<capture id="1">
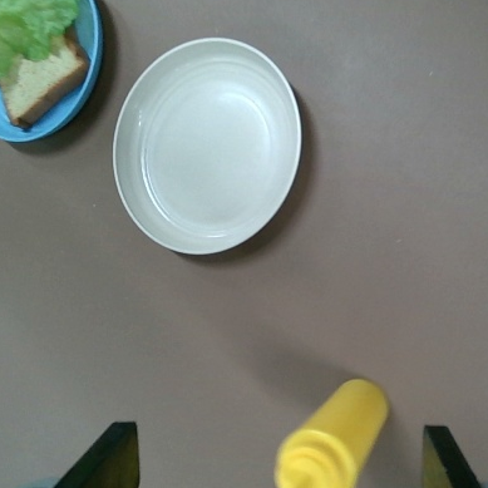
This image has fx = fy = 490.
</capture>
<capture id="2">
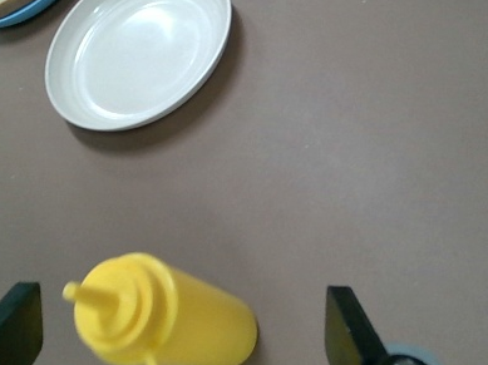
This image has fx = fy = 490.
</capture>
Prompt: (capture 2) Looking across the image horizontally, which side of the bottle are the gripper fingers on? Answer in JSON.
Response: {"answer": "right"}

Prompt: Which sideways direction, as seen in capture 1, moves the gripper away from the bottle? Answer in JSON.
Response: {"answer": "left"}

